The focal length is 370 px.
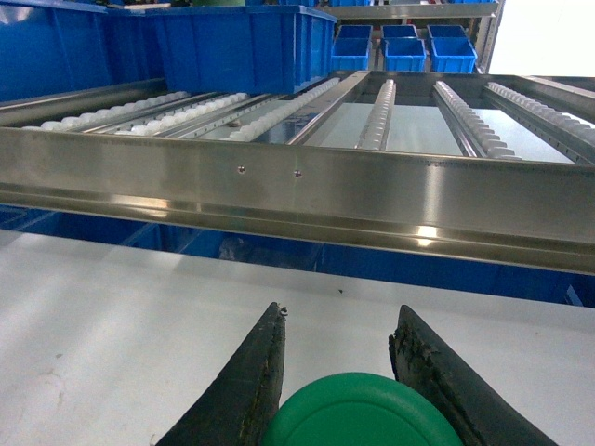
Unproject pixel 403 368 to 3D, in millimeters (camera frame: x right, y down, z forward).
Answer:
(23, 32, 84)

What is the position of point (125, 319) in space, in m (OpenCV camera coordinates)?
(-0.197, 0.100, 0.409)

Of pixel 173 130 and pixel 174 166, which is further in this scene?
pixel 173 130

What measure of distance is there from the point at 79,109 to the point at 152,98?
5.76 inches

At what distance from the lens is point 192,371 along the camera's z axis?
35.3 centimetres

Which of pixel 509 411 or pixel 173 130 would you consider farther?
pixel 173 130

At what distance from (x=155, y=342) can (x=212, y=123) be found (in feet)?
1.268

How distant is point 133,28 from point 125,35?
0.086 feet

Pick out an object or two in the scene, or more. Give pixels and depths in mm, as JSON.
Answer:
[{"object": "green button", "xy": [358, 409], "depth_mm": 68}, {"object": "steel shelf", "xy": [372, 200], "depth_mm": 349}]

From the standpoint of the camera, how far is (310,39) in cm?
86.8

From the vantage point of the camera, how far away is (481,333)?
38.1cm

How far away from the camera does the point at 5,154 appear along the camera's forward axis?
0.425m

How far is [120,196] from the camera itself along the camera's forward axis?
415mm

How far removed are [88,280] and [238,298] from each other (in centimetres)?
19.7

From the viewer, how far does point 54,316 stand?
417 millimetres

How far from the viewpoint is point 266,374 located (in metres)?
0.069

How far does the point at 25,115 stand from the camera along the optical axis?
575 millimetres

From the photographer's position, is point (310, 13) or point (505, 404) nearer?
point (505, 404)
